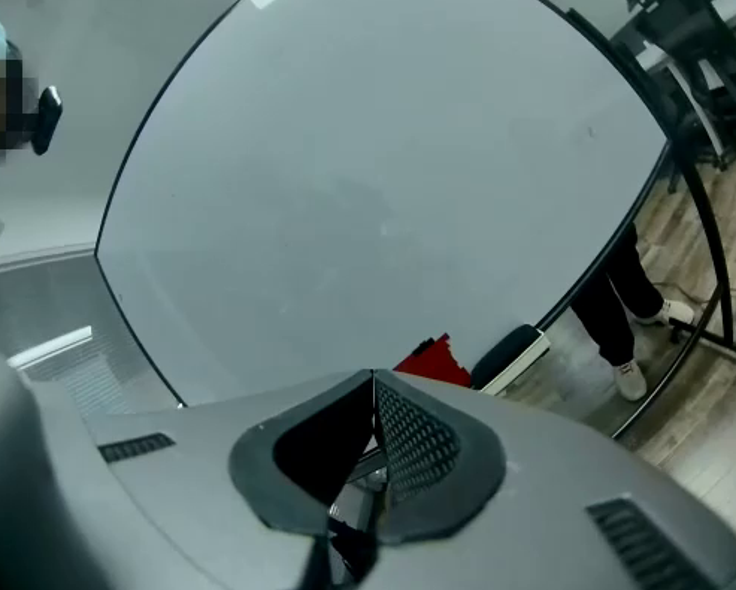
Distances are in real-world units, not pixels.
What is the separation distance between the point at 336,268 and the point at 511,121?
11.84 inches

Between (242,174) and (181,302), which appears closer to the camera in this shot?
(242,174)

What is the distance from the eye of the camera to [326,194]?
26.4 cm

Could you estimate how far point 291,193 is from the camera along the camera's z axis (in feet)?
0.88

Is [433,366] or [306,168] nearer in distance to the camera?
[306,168]

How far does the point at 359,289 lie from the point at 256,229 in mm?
166

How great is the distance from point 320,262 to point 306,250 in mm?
24

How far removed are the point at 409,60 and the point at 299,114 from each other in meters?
0.17

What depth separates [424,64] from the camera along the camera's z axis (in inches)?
7.99

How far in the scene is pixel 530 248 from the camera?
244 mm

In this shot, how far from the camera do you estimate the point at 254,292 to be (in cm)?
31.0

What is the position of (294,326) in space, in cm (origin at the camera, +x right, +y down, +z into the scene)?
(-10.3, 4.6, 31.4)

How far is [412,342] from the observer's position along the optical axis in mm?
297

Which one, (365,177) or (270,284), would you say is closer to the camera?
(365,177)

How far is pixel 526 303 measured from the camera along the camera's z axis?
0.26 m

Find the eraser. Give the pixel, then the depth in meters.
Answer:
(512,354), 0.246 meters

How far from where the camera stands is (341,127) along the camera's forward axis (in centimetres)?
24.0

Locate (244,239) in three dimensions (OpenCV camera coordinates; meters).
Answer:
(-0.178, -0.076, 0.293)
